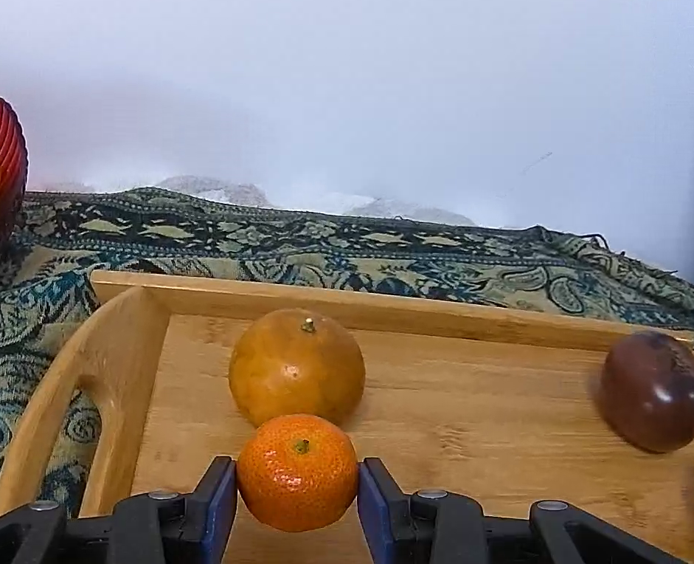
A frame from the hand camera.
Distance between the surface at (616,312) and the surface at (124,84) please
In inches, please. ~17.7 in
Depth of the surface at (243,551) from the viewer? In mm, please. ~168 mm
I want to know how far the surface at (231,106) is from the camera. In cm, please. ~46.3 cm
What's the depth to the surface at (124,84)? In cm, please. ~43.6 cm
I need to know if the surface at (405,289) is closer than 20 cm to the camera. No
